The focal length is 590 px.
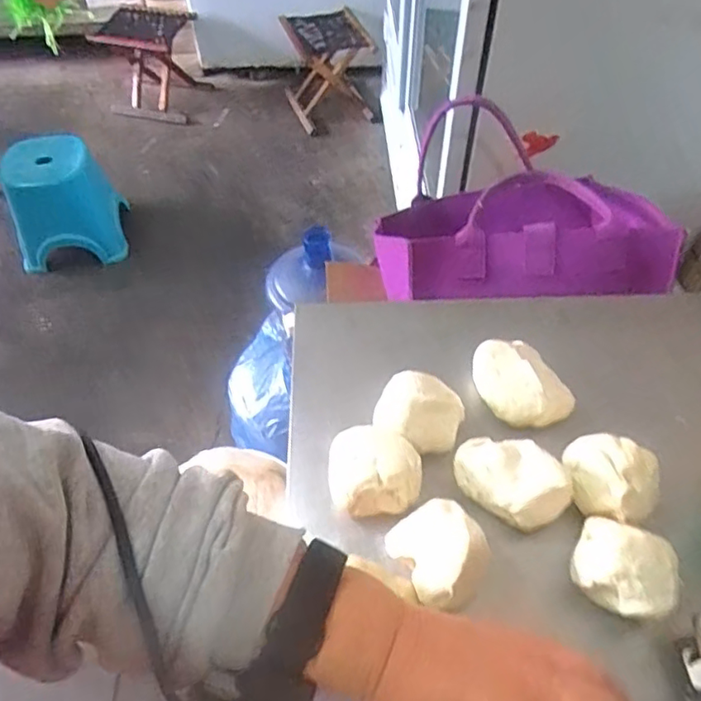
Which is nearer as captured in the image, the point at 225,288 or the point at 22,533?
the point at 22,533

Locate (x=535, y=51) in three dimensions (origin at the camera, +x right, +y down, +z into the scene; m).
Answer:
(0.300, -0.485, 0.962)

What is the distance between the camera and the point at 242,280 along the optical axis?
1.76m

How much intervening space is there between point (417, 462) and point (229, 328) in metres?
1.35

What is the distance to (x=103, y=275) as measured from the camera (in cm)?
179.5

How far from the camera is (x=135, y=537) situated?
281 millimetres

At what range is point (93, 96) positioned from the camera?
7.797ft

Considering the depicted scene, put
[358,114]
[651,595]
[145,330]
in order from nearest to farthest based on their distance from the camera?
1. [651,595]
2. [145,330]
3. [358,114]

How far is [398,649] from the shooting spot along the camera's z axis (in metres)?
0.30

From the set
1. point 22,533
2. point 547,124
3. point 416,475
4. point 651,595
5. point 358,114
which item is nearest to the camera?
point 22,533

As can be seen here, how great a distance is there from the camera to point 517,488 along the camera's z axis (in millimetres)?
455

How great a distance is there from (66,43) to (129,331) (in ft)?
4.75

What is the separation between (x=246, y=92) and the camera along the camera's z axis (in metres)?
2.43

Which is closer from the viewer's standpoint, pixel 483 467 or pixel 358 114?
pixel 483 467

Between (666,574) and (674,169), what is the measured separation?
99.7 cm

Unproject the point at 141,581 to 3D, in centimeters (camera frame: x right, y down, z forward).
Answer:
(-9.8, 10.8, 27.9)

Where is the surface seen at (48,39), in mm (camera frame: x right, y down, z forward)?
(-1207, -1243, 2370)

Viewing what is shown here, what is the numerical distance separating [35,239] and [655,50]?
5.352ft

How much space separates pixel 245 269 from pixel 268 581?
1.54 m

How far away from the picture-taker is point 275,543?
312 mm

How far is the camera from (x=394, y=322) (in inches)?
23.65

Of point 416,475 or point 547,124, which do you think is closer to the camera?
point 416,475

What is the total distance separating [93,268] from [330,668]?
173.7 centimetres
